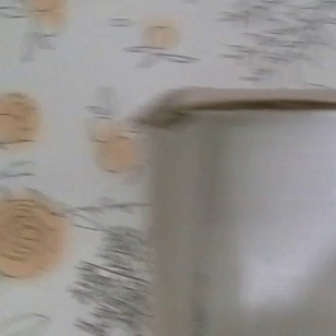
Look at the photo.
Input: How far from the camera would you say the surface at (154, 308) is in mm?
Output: ~161 millimetres
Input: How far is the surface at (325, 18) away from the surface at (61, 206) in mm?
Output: ~109 millimetres
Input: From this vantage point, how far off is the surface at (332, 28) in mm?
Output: ~165 millimetres
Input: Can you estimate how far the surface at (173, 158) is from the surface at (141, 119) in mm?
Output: ~17 millimetres
